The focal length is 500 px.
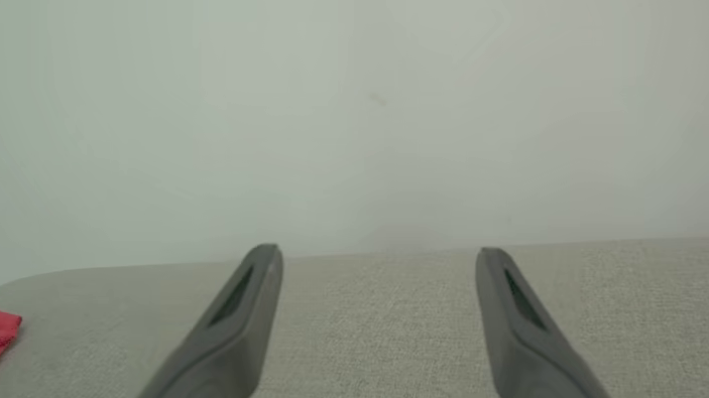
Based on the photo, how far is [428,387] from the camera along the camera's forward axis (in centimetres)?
24.0

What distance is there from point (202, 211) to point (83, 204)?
222mm

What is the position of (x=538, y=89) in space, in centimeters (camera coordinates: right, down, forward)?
(18.9, -11.4, 50.1)

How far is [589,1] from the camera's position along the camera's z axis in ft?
1.465

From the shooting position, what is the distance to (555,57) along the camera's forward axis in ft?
1.578

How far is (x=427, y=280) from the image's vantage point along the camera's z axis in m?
0.333

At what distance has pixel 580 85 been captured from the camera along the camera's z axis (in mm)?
485

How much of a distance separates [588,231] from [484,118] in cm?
17.9

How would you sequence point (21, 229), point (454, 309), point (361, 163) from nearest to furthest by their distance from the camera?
point (454, 309) → point (361, 163) → point (21, 229)

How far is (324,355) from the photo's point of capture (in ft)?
0.929

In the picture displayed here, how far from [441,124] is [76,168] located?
1.857 feet

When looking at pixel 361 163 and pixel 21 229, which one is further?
pixel 21 229

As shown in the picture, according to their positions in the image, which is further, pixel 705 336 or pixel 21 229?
pixel 21 229

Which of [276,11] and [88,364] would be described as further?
[276,11]

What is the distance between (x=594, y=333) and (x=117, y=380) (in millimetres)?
278

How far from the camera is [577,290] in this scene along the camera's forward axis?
283mm

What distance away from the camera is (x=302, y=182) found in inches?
25.62

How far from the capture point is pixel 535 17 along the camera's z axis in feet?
1.541

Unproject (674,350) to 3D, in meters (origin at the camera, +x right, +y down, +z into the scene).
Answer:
(0.149, 0.071, 0.222)

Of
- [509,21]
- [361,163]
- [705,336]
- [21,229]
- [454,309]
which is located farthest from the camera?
[21,229]

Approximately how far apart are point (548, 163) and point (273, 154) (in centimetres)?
33.6

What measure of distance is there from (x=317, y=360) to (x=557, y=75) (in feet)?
1.228

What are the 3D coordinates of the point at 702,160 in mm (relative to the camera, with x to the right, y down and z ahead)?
(352, -39, 478)
